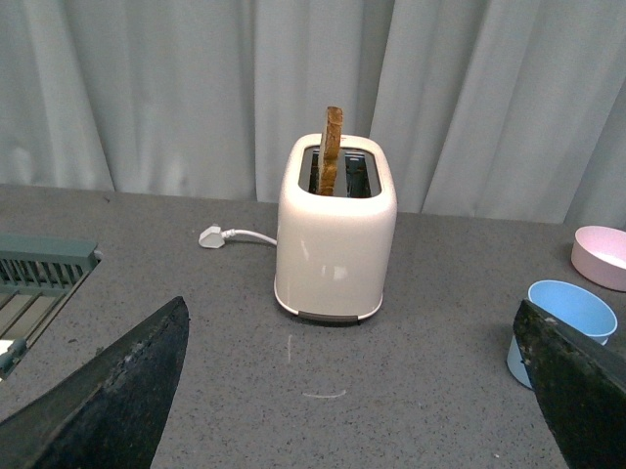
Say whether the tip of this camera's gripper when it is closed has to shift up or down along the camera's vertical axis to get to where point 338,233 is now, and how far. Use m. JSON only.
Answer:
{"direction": "up", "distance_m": 0.026}

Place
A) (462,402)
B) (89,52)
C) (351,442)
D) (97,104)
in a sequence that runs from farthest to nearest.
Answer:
1. (97,104)
2. (89,52)
3. (462,402)
4. (351,442)

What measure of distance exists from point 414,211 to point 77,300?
1.816 ft

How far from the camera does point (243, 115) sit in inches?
25.55

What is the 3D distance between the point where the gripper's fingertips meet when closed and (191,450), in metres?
0.313

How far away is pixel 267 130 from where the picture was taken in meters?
0.651

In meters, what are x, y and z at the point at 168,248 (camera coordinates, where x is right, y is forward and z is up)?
(-0.218, 0.590, -0.013)

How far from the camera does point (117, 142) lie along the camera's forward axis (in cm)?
69.2

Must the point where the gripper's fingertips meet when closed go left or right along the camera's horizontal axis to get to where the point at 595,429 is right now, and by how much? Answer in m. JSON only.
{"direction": "right", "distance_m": 0.044}

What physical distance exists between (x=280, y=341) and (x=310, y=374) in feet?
0.185

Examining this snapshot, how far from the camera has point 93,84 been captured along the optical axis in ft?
2.079

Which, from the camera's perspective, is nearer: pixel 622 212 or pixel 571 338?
pixel 571 338

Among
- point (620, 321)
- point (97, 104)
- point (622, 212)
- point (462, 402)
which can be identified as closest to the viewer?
point (462, 402)

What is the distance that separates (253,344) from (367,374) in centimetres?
13.0

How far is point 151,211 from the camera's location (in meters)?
0.678

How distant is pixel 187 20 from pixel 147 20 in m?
0.065

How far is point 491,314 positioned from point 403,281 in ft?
0.394

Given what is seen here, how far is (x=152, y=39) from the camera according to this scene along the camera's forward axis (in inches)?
23.25

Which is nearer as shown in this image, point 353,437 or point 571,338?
point 571,338

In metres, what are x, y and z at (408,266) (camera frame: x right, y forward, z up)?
(0.143, 0.584, -0.039)

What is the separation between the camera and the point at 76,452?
0.060 meters

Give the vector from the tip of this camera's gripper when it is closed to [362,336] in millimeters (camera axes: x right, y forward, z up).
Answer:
(49, 360, -95)

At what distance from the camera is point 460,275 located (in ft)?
1.880

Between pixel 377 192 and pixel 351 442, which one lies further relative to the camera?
pixel 377 192

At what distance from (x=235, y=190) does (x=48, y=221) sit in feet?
1.024

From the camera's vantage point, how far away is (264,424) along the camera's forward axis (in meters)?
0.364

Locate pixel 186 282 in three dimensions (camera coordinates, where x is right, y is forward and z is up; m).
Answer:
(-0.170, 0.526, -0.057)
